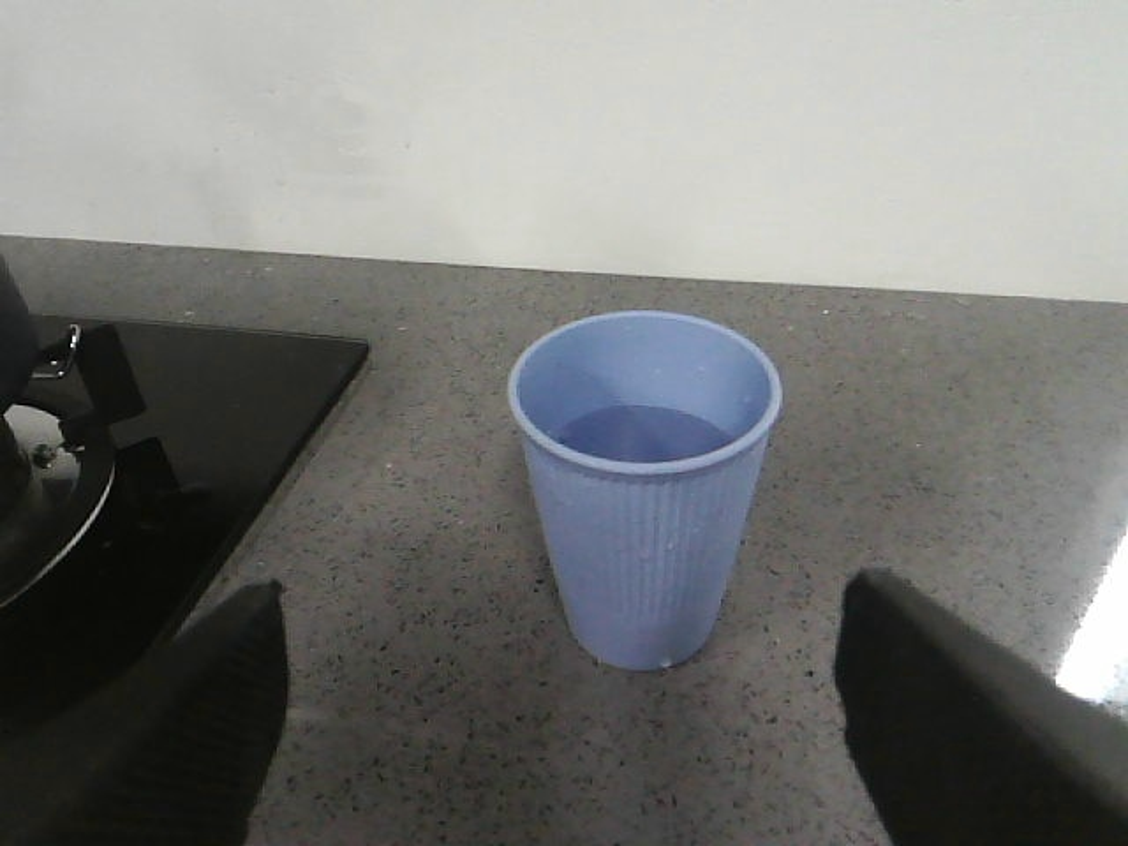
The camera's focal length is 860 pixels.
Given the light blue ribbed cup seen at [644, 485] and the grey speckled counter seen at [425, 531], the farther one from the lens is the grey speckled counter.
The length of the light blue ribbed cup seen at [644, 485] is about 120 mm.
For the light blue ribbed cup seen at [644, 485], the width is 72 mm.
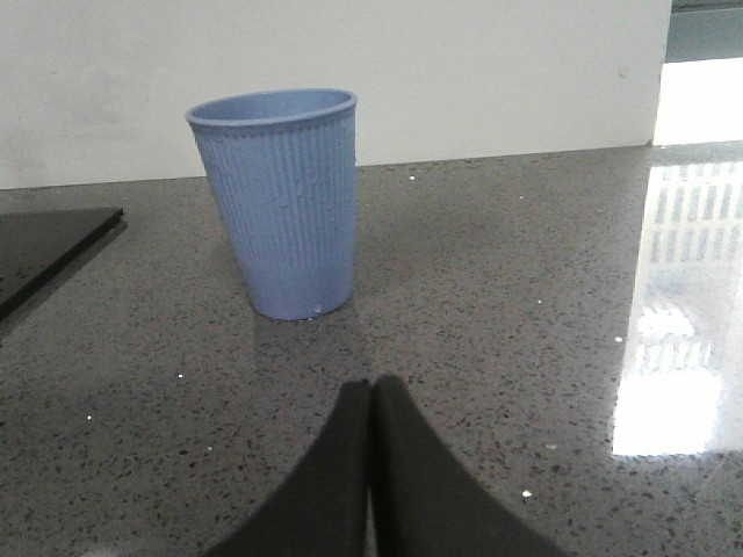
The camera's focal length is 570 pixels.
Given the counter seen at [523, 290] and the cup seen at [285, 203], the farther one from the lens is the counter.
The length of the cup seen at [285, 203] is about 122 mm.
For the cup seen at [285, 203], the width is 67 mm.
